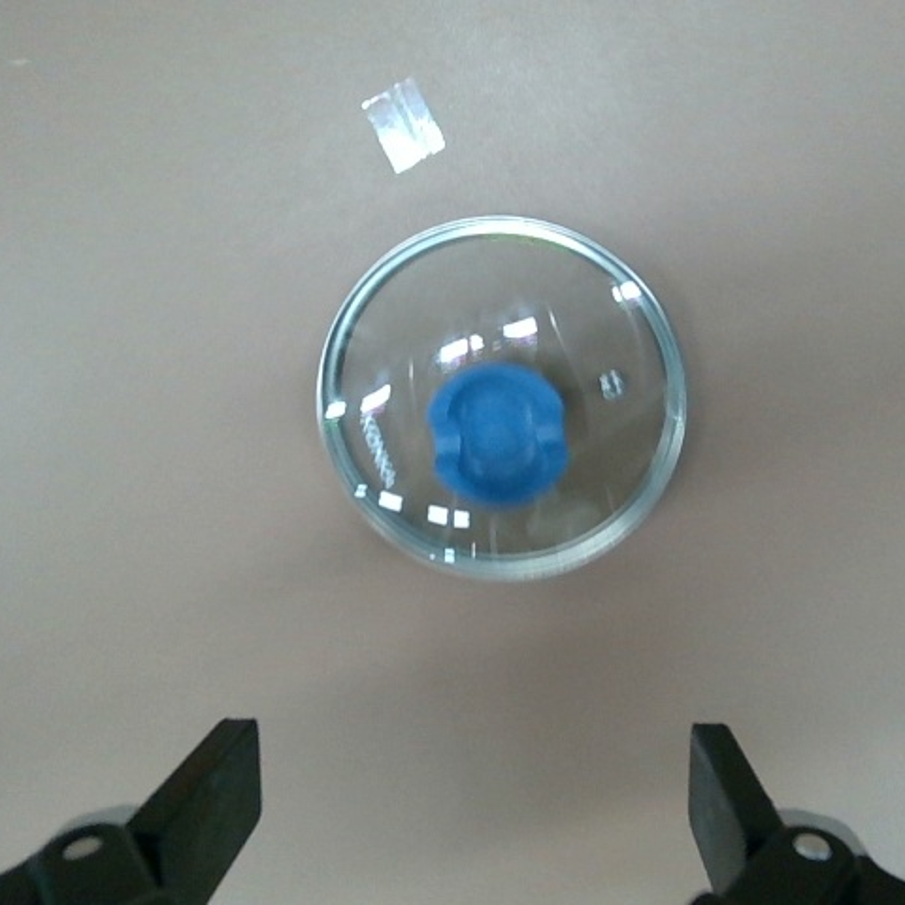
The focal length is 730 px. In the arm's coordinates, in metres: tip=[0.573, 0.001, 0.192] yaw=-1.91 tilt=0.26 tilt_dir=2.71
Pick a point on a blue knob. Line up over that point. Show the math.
Blue knob: pixel (494, 432)
Where the gripper would land: (507, 486)
Error right in the picture: about -0.005 m
Error up in the picture: about 0.023 m
Picture right, in the arm's axes = (cos(yaw), sin(yaw)) = (cos(-1.91), sin(-1.91)) = (-0.333, -0.943)
Picture up, in the arm's axes = (-sin(yaw), cos(yaw)) = (0.943, -0.333)
Move = error right * picture right + error up * picture up = -0.005 * (-0.333, -0.943) + 0.023 * (0.943, -0.333) = (0.023, -0.003) m
Target = tip + move = (0.573, 0.001) + (0.023, -0.003) = (0.596, -0.002) m
Length of the move = sqrt(0.023^2 + (-0.003)^2) = 0.023 m
Lined up before the move (within 0.02 m)? 0.023 >= 0.02, so no
